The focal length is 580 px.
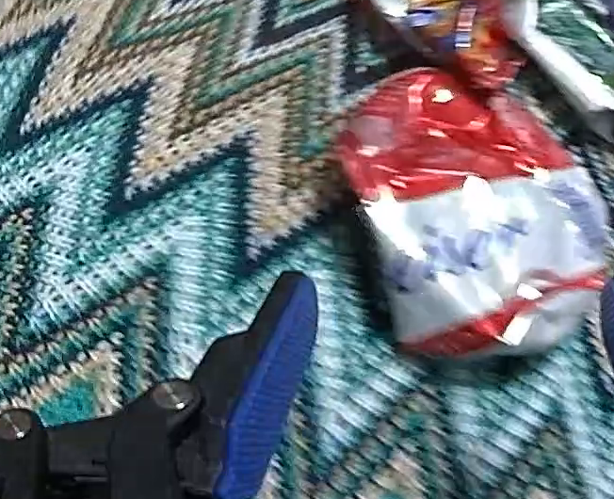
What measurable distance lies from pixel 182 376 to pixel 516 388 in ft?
0.329

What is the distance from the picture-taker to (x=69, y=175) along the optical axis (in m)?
0.167

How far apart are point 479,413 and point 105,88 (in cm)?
15.9

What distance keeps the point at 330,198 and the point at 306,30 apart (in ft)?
0.272

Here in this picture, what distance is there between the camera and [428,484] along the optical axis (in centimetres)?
15.0

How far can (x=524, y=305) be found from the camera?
160mm

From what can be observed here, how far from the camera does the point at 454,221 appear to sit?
0.166 m

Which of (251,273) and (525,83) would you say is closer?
(251,273)

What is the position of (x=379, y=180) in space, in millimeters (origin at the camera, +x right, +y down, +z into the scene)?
(21, -20, 166)

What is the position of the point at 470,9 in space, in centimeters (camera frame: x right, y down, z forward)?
(6.0, -9.1, 19.9)

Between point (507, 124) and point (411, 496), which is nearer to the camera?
point (411, 496)

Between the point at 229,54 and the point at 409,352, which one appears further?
the point at 229,54

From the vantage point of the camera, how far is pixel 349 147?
17.0 cm

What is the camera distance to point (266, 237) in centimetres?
17.9

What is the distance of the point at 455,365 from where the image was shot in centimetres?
17.1

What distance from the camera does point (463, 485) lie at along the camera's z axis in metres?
0.152

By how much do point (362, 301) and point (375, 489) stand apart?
0.187ft

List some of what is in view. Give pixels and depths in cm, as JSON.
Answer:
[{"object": "red chip bag", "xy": [469, 4], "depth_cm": 20.1}, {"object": "zigzag teal cloth", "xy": [26, 98], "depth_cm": 17.2}]
